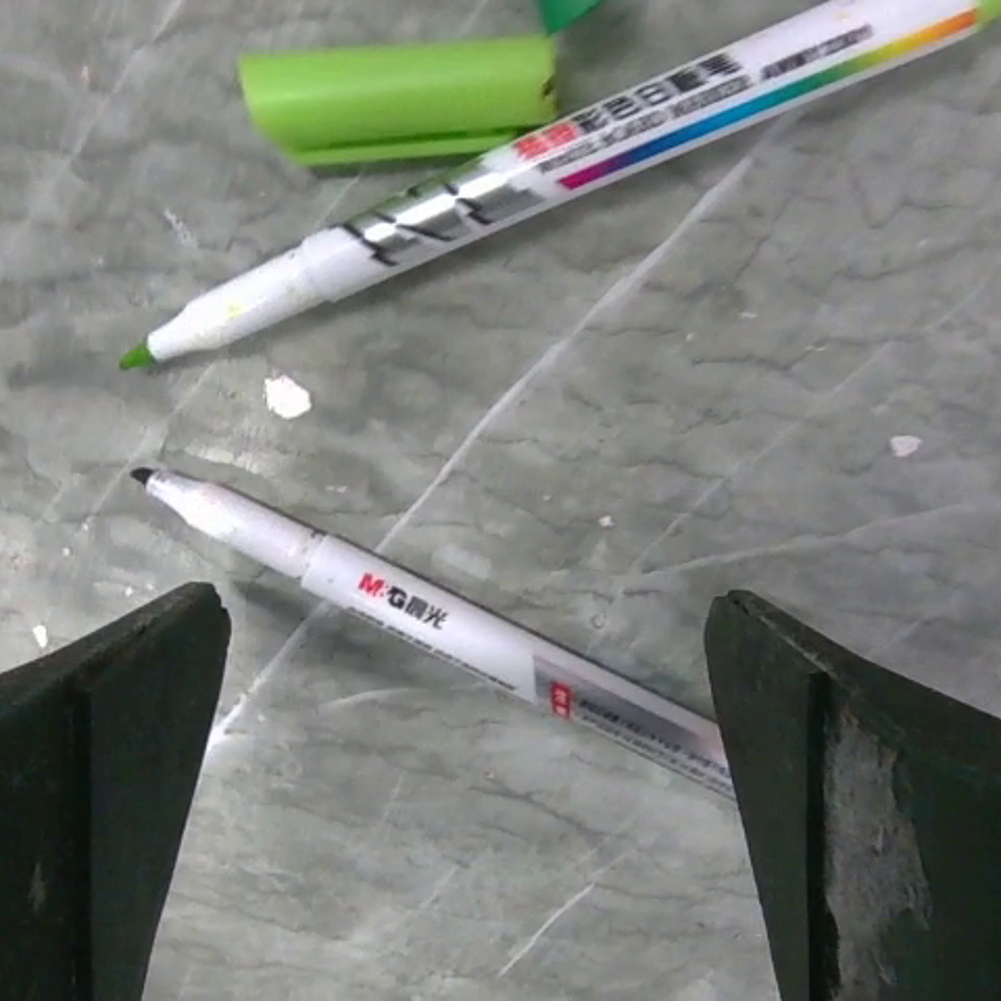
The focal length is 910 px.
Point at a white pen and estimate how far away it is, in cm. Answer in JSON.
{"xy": [436, 614], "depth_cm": 15.5}
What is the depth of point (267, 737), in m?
0.17
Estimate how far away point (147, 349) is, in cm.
13.9
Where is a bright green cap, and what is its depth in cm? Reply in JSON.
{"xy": [397, 99], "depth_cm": 12.0}
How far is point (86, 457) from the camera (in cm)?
15.3
